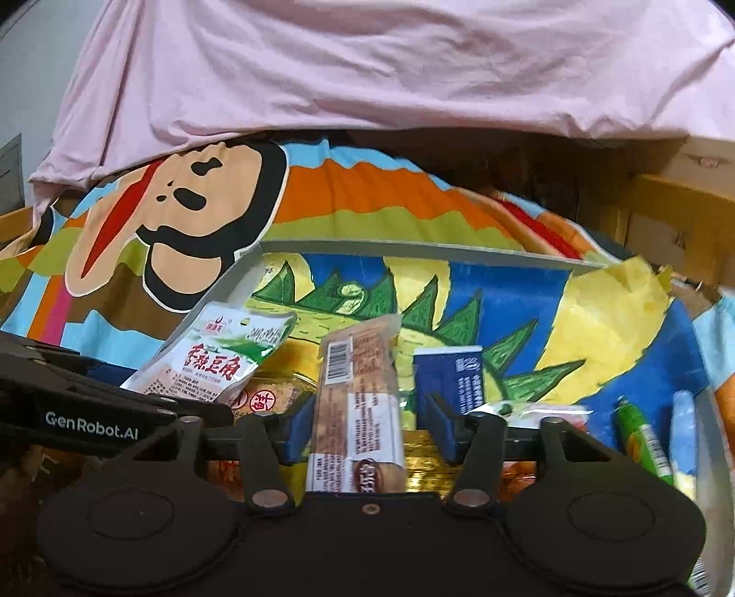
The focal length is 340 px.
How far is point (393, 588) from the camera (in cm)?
3.6
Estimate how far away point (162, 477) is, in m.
0.055
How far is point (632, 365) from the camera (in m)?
0.182
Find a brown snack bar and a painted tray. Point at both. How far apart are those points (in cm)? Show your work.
Brown snack bar: pixel (356, 404), depth ~ 11.8 cm
Painted tray: pixel (459, 256), depth ~ 26.1 cm
Offset in the image plane ~ 10.7 cm
Depth offset = 26.1 - 11.8 = 14.3 cm
Straight-line distance = sqrt(offset in the image plane**2 + depth offset**2) = sqrt(10.7**2 + 14.3**2) = 17.9 cm
